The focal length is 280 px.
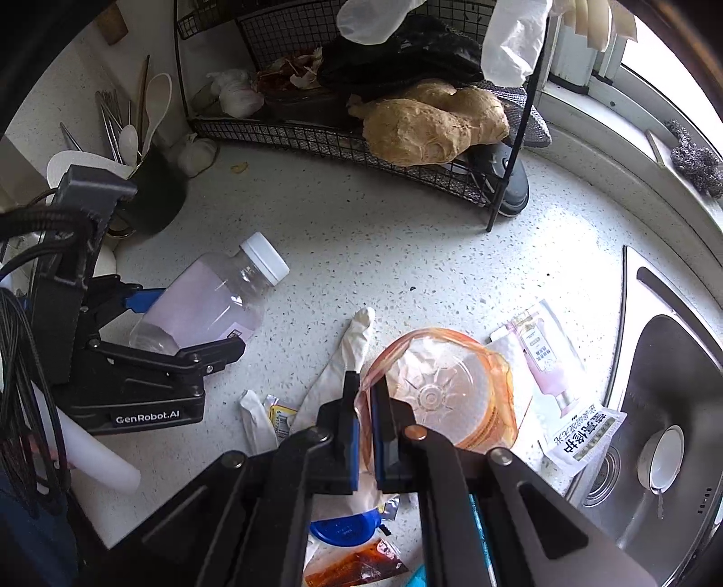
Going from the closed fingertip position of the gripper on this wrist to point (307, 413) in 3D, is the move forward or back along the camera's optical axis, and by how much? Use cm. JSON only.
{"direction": "forward", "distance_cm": 3.2}

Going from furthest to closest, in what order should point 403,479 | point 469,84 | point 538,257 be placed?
point 538,257, point 469,84, point 403,479

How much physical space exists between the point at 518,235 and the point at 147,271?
371mm

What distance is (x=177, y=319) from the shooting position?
0.522ft

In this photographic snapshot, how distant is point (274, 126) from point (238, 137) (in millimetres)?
70

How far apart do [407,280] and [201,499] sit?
0.18m

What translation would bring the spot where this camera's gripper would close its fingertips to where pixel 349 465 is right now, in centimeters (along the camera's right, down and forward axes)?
(-0.5, 0.8, -6.0)

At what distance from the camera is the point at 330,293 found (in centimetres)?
20.0

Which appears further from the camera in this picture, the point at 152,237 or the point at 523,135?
the point at 152,237

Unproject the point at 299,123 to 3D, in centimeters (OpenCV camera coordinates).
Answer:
(-5.8, -17.0, 21.0)

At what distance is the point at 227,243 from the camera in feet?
0.76

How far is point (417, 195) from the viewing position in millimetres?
221

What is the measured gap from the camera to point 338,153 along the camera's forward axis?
218mm

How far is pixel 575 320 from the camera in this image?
6.64 inches

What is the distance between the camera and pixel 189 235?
24.5cm

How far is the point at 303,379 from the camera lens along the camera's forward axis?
0.595ft

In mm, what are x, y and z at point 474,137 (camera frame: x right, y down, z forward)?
(68, -105, 137)

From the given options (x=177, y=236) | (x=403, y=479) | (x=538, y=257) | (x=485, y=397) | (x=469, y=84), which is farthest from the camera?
(x=177, y=236)

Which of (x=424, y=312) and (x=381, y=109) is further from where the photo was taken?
(x=424, y=312)

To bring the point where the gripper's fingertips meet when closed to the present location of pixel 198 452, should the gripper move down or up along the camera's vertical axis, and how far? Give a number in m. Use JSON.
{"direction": "down", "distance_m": 0.078}

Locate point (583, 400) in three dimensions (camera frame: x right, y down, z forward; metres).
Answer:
(0.161, 0.068, 0.147)

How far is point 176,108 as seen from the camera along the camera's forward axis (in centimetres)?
21.1

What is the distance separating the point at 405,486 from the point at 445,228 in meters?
0.19

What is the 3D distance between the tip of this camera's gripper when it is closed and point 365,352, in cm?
4.2

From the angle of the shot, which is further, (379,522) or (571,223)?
(571,223)

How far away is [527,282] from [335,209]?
16.7 centimetres

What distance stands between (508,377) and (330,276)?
0.463 feet
